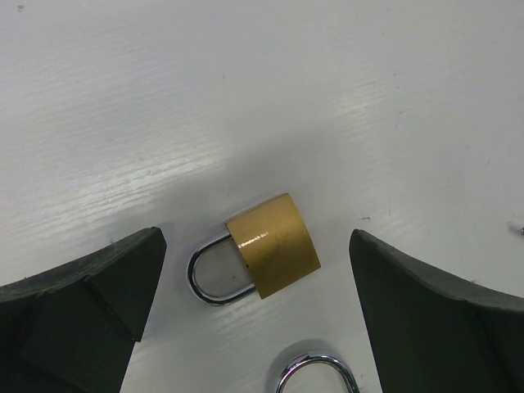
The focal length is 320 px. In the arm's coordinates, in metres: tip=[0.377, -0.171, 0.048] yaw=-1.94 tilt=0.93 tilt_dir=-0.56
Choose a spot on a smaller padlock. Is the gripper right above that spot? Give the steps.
Smaller padlock: at (270, 235)
Spot straight below the gripper: (246, 230)
Gap right in the image ~ 0.013 m
Gap up in the image ~ -0.003 m
Image right, in the arm's axes = (cos(yaw), sin(yaw)) = (cos(-1.94), sin(-1.94)) = (-0.361, -0.933)
Image up, in the arm's axes = (-sin(yaw), cos(yaw)) = (0.933, -0.361)
Move = gap right * image right + gap up * image up = 0.013 * (-0.361, -0.933) + (-0.003) * (0.933, -0.361) = (-0.007, -0.011) m
Target = tip + move = (0.377, -0.171) + (-0.007, -0.011) = (0.370, -0.182) m
Length of the move = sqrt((-0.007)**2 + (-0.011)**2) = 0.013 m
Lined up (within 0.02 m)? 0.013 < 0.02, so yes
